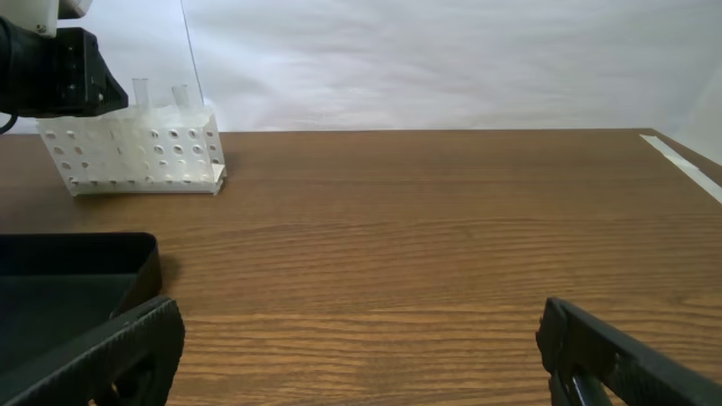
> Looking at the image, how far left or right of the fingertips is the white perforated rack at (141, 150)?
left: 272 mm
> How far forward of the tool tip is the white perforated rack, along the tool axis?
302 mm
